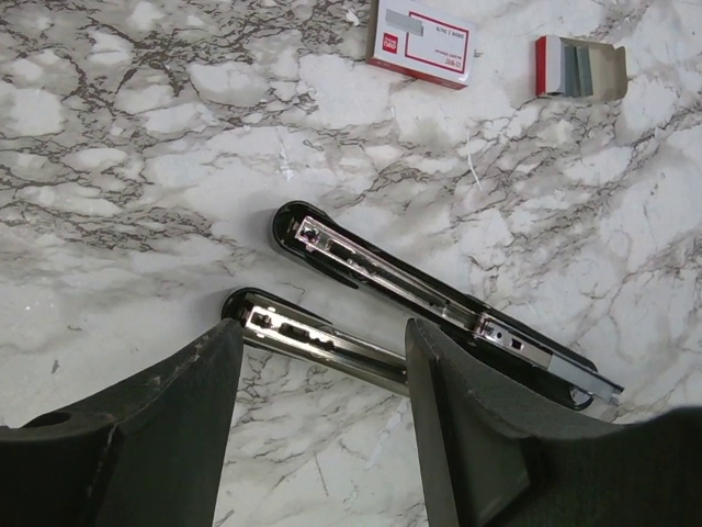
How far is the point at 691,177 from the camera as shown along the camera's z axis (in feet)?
1.358

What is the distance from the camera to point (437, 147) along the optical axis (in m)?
0.302

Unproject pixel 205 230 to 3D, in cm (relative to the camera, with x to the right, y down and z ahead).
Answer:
(-7.6, -1.7, 24.6)

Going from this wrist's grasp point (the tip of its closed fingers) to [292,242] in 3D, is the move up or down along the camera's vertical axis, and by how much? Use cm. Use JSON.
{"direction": "up", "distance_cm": 3.1}

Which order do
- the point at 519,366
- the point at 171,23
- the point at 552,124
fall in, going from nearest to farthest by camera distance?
the point at 171,23 < the point at 519,366 < the point at 552,124

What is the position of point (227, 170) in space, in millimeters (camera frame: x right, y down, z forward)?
(-65, -49, 249)

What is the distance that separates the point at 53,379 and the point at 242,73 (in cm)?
17.8

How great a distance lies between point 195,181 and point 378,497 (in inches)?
8.77

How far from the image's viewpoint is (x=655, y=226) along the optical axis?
15.68 inches

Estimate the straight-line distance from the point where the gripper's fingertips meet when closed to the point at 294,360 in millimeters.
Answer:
130

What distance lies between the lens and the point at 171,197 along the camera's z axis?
0.239 meters

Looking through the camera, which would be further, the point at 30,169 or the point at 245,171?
the point at 245,171

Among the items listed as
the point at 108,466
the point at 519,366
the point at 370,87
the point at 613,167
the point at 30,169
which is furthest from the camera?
the point at 613,167

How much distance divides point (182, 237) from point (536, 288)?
246mm

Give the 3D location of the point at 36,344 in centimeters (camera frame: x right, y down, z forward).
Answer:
(-14.6, 3.8, 21.8)

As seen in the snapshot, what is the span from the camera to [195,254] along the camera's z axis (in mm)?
245

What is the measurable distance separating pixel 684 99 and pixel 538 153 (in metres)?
0.177

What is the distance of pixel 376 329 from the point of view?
0.292 metres

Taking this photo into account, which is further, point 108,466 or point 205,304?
point 205,304

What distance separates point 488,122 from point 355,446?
0.745ft

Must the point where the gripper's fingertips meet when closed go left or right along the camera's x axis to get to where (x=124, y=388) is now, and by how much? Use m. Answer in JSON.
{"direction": "left", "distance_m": 0.035}

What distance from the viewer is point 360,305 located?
0.940ft

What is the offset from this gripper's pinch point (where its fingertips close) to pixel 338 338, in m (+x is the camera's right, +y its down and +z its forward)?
(0.001, 0.020, 0.105)

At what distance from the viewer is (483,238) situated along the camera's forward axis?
0.323 m

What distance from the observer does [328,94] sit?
27.0 cm

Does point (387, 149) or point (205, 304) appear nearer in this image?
point (205, 304)

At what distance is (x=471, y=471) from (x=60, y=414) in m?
0.068
